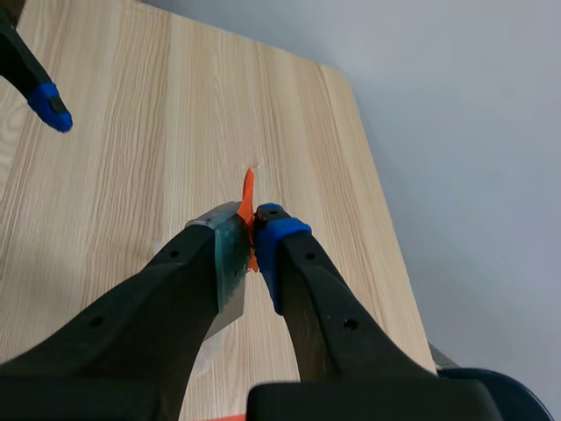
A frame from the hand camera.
Q1. Where along the depth axis is pixel (115, 320), counting from the camera?
[1] 90 mm
[2] 63 mm
A1. 2

Q2. dist pixel (3, 203) to pixel (234, 147)?
[1] 503 mm
[2] 296 mm
A2. 2

Q3. Say how far pixel (449, 67) is from pixel (115, 320).
[1] 755 mm
[2] 1355 mm
[3] 2434 mm
A3. 1

Q4. Estimate, in the real 3D scene, the distance from pixel (210, 23) to pixel (526, 115).
[1] 992 mm
[2] 506 mm
[3] 1390 mm
[4] 708 mm
A4. 4

Q5. Which one is closer to the lens, pixel (427, 67) or pixel (210, 23), in this image?
[1] pixel (427, 67)
[2] pixel (210, 23)
A5. 1

